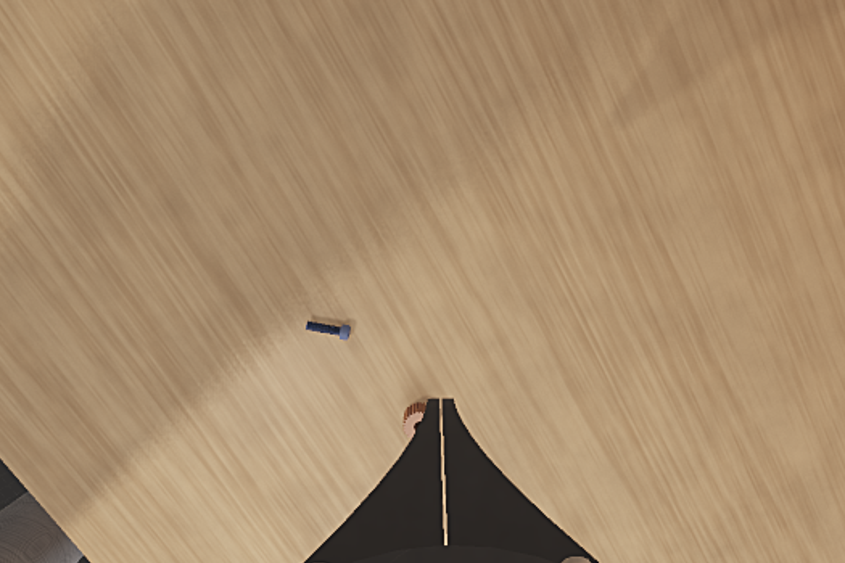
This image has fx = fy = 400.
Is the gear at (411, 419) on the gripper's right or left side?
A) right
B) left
B
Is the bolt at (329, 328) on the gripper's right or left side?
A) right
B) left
B
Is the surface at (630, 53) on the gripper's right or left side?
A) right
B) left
A
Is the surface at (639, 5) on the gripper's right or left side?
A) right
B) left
A
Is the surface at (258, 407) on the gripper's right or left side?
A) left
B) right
A
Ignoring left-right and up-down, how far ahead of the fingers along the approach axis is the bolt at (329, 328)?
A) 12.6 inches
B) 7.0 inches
B
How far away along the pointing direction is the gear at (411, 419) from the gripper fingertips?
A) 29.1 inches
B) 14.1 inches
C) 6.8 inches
C
